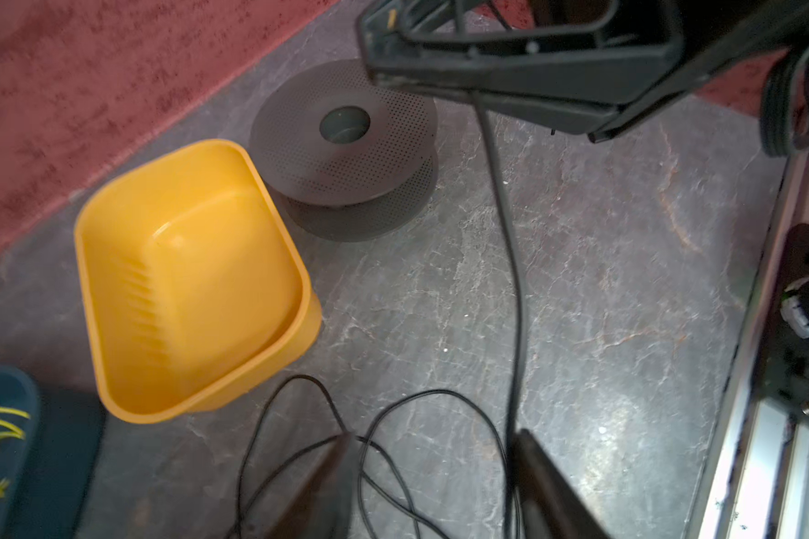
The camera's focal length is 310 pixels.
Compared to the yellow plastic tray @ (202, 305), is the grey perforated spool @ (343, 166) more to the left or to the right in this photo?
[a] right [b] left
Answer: a
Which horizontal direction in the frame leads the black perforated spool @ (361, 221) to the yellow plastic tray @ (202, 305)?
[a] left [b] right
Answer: a
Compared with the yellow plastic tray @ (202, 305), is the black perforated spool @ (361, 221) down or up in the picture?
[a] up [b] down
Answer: a
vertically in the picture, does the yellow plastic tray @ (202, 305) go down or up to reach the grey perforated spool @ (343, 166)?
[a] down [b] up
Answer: b
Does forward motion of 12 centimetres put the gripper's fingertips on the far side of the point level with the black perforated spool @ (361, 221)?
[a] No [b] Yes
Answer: a
